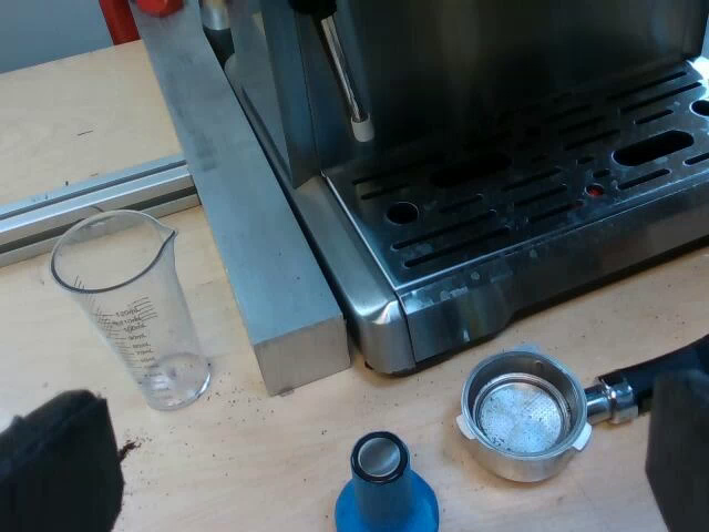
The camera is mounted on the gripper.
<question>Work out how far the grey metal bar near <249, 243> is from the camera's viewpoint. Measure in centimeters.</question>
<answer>Roughly 40.1 centimeters from the viewpoint.</answer>
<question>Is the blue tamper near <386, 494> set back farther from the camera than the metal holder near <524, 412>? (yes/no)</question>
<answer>no</answer>
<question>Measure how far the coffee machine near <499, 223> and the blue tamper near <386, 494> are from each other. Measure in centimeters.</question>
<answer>About 17.8 centimeters, straight-line.</answer>
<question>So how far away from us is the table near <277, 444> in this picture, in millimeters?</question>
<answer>Roughly 368 millimeters from the viewpoint.</answer>
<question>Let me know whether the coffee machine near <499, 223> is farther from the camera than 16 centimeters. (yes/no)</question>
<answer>yes</answer>
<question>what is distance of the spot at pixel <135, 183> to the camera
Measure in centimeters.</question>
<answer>That's 48.4 centimeters.</answer>
